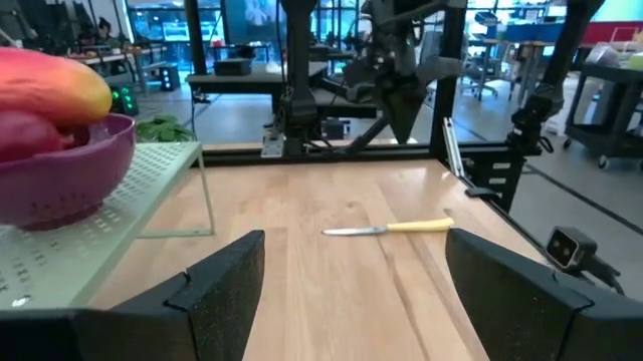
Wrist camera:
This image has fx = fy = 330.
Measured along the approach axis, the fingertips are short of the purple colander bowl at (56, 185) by 4 in.
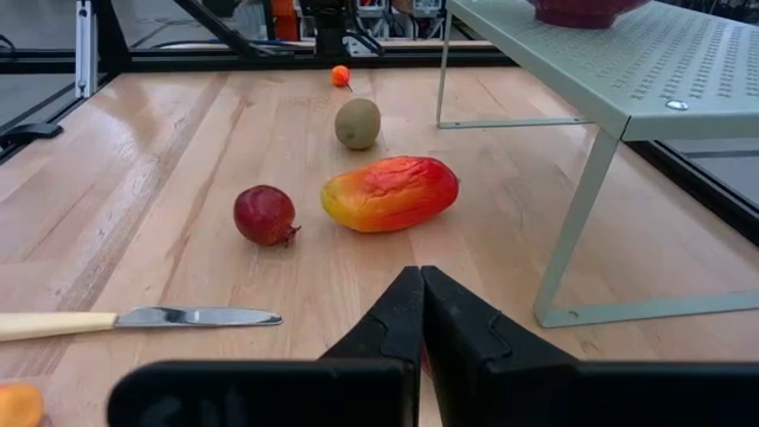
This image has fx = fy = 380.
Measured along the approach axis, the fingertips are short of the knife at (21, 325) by 4 in.
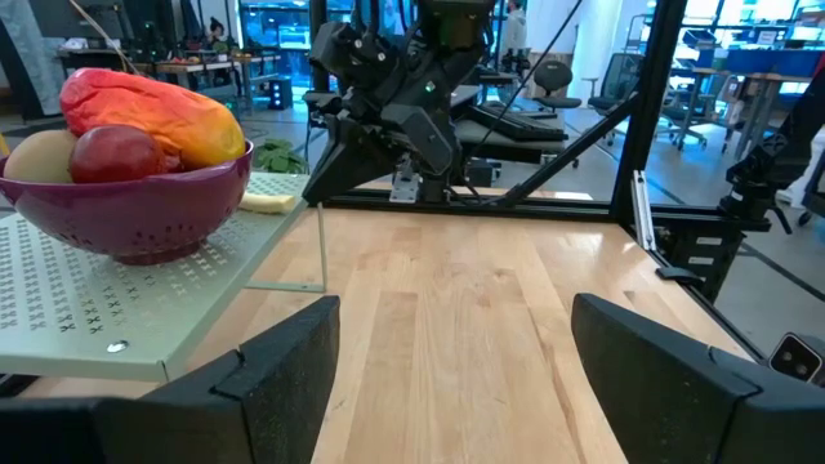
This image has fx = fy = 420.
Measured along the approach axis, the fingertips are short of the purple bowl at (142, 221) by 5 in.
